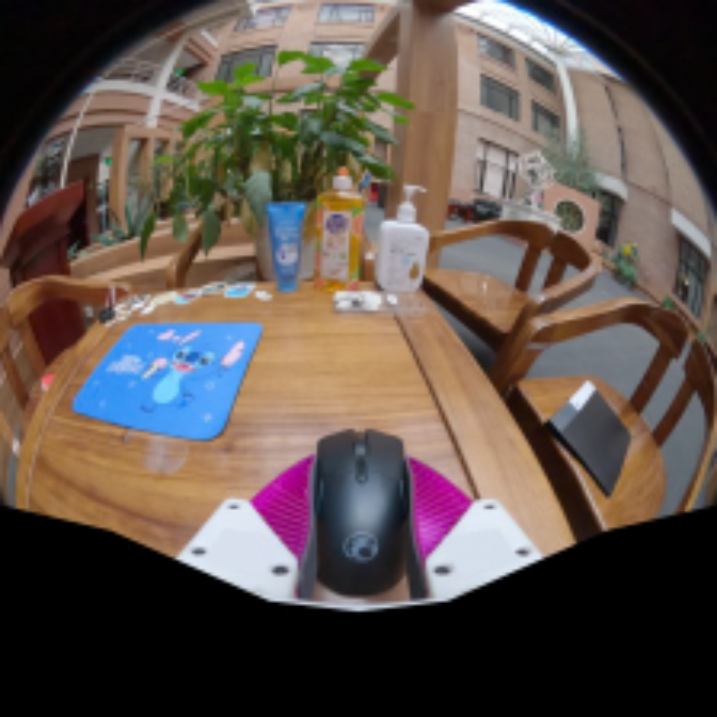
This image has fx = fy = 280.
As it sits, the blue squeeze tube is 149mm tall.
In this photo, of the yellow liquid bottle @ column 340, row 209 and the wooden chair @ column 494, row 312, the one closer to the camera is the yellow liquid bottle.
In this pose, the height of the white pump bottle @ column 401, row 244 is 147mm.
